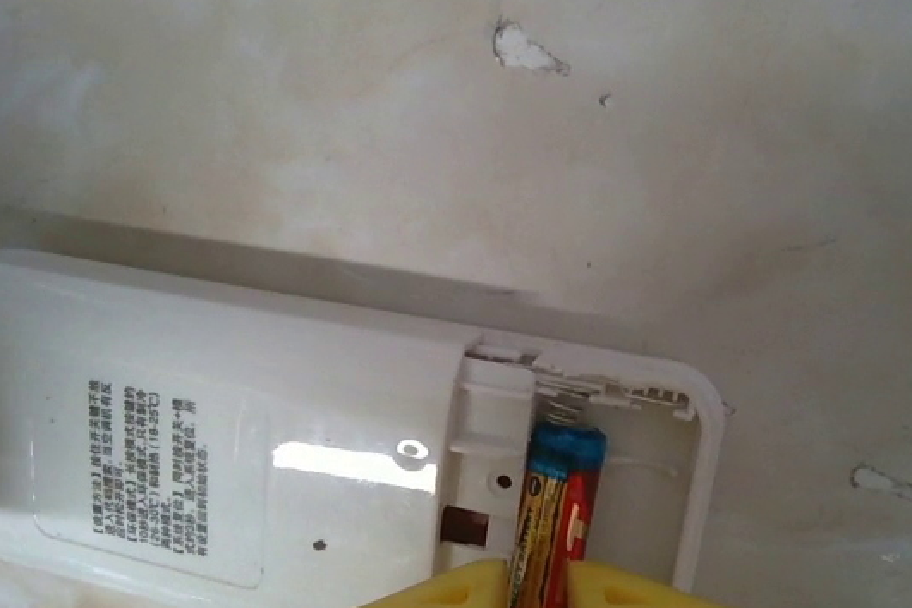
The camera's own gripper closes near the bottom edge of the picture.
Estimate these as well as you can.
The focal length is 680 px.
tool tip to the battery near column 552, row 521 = 0.011 meters
